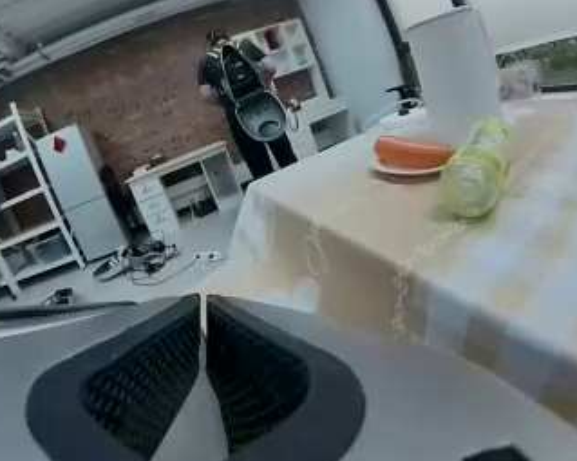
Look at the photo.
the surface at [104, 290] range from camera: 1.99 m
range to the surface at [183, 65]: 2.81 m
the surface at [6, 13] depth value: 1.17 m
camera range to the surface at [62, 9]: 1.64 m
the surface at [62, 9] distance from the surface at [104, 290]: 3.05 m
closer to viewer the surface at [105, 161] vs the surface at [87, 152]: the surface at [87, 152]
